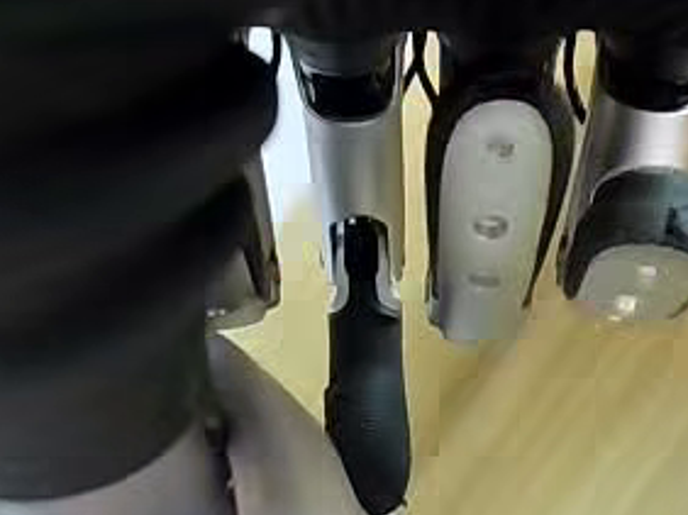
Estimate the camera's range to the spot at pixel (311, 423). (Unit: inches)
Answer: Around 4.2 inches.
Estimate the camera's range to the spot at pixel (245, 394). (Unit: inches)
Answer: Around 3.9 inches.
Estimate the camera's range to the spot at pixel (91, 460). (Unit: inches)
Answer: Around 2.6 inches.
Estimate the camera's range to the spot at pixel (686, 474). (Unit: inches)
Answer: Around 4.0 inches.
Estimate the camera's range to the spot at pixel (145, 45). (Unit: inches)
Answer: Around 1.9 inches.
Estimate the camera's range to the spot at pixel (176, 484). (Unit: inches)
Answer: Around 3.2 inches.
